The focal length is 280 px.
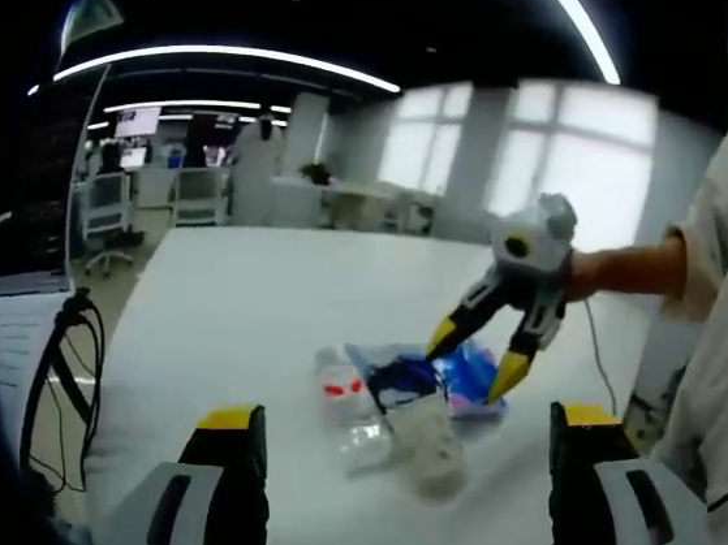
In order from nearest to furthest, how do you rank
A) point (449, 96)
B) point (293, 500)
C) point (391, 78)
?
point (293, 500) < point (449, 96) < point (391, 78)

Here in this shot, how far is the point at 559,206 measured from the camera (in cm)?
20.5

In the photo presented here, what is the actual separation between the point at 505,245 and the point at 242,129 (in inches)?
107.27

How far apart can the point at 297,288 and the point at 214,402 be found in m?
0.359

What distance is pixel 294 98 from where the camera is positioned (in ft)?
15.598

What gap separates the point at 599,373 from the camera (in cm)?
45.3

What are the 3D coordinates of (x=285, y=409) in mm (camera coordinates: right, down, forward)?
(-100, 163, 300)

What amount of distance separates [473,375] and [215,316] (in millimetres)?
439

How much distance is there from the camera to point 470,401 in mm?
324

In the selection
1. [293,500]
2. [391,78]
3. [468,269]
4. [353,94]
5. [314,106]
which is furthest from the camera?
[314,106]

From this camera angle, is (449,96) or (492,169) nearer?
(492,169)

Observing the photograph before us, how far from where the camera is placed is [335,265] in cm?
78.8

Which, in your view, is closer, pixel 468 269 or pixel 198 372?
pixel 198 372

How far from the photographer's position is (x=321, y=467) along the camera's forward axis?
233 mm

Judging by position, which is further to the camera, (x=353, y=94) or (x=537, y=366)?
(x=353, y=94)

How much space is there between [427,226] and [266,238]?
2.456 m

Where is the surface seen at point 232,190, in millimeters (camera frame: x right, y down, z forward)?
(-1288, -795, 2385)

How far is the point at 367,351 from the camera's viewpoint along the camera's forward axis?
1.368ft

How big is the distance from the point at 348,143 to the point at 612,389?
6.108m

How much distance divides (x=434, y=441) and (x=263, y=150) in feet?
8.893

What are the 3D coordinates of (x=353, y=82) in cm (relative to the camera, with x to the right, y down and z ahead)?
(-32.8, -359.0, 434.9)

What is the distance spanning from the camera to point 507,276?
0.851ft

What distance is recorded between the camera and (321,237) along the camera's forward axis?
1.049 meters
